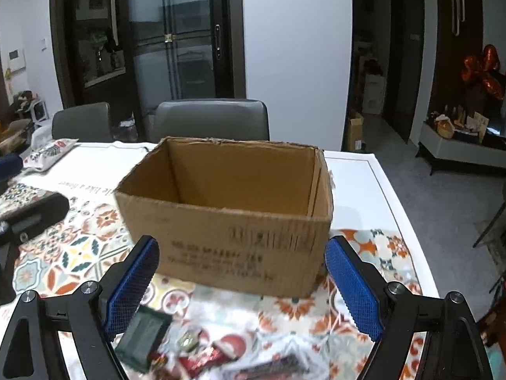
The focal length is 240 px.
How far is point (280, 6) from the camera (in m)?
1.043
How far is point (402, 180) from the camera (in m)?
1.703
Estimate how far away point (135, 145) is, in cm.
70.4
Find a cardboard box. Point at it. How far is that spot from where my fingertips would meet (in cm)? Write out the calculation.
Where the fingertips would meet: at (244, 236), depth ≈ 12.9 cm
Cardboard box: at (239, 217), depth ≈ 20.8 cm
Ahead = object depth − fingertip depth = 20.8 − 12.9 = 7.9 cm
Right of the fingertips ≈ -0.3 cm
Down from the fingertips ≈ 0.5 cm
Straight-line distance = √(ahead² + right² + down²) = √(7.9² + (-0.3)² + 0.5²) = 7.9 cm
